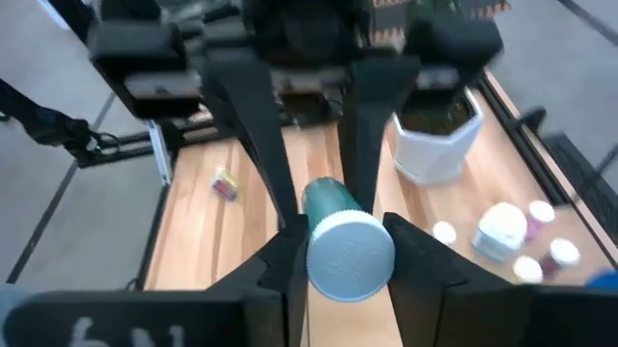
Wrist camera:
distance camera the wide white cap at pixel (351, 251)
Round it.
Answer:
That's 9 cm.
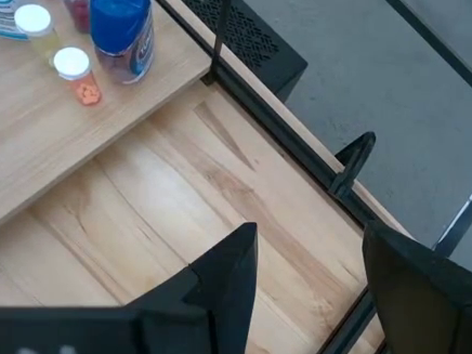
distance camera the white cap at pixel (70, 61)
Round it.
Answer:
That's 29 cm.
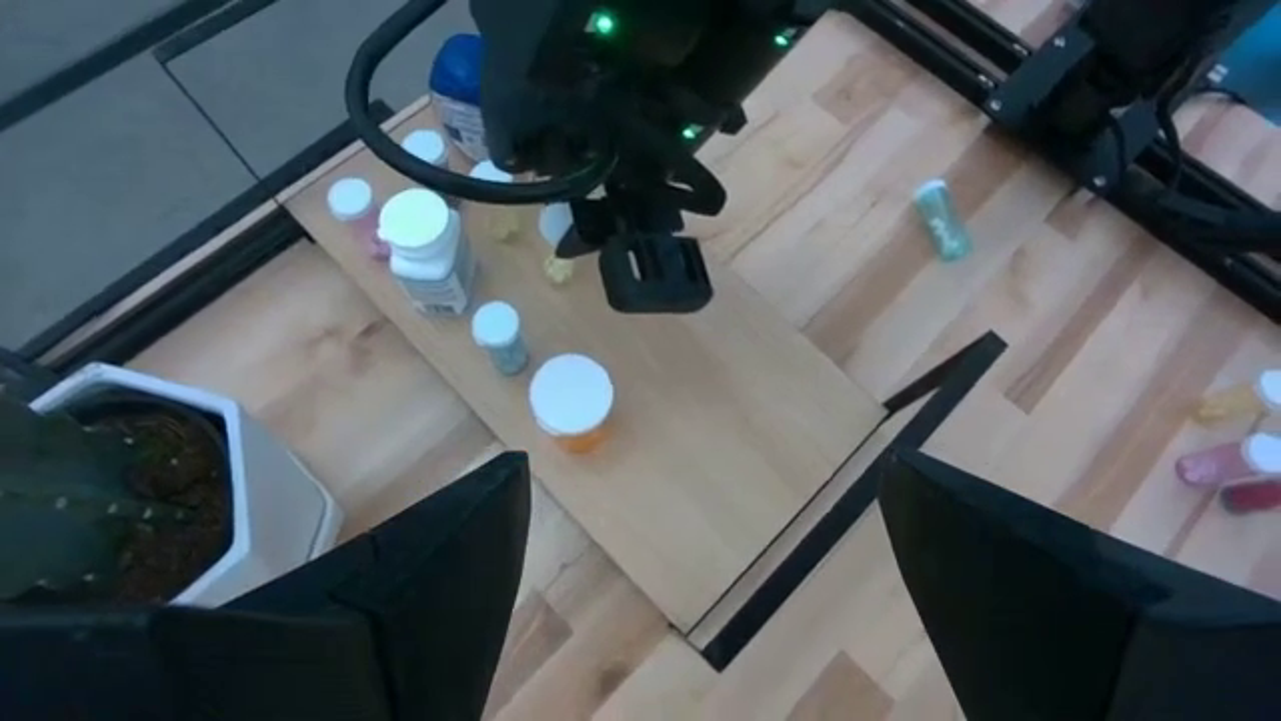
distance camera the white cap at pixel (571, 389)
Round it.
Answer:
That's 36 cm.
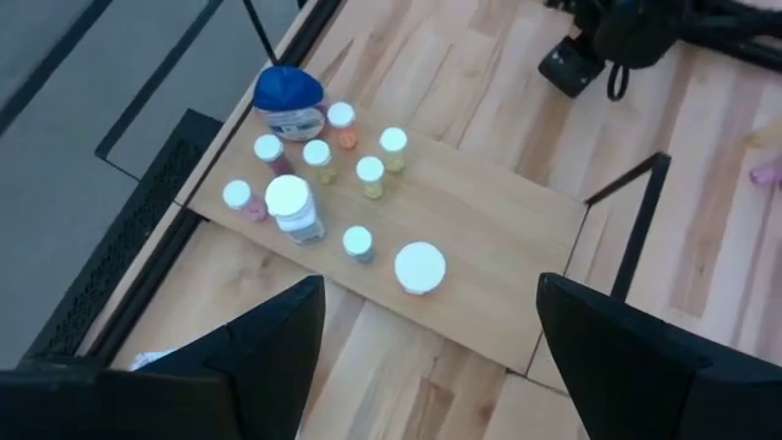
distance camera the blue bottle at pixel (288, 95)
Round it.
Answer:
That's 38 cm.
